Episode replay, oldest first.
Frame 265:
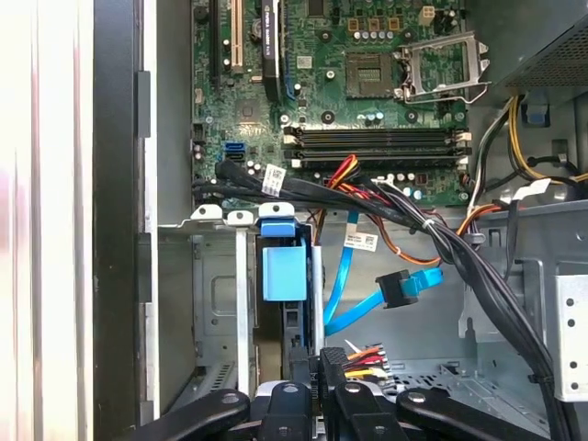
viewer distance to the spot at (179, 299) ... 28 centimeters
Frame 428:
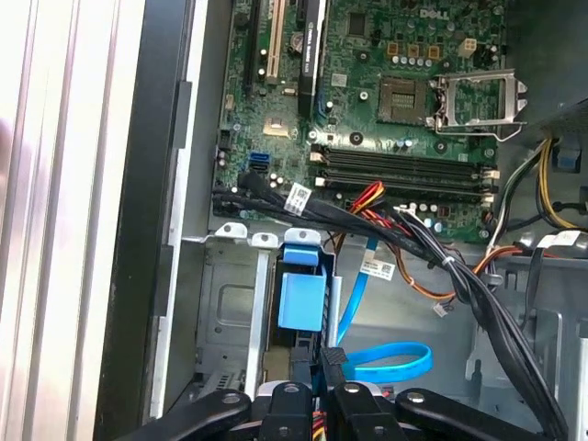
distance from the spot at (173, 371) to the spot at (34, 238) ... 20 centimeters
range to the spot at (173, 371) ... 24 centimeters
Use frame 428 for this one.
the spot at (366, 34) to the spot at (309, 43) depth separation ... 7 centimeters
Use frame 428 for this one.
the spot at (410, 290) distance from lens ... 33 centimeters
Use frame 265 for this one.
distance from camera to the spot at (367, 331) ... 33 centimeters
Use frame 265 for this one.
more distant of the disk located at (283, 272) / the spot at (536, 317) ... the spot at (536, 317)
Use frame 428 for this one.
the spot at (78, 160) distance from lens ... 34 centimeters
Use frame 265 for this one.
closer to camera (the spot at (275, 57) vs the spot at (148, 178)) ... the spot at (148, 178)
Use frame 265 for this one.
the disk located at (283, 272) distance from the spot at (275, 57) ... 16 centimeters
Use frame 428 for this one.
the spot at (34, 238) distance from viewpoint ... 33 centimeters
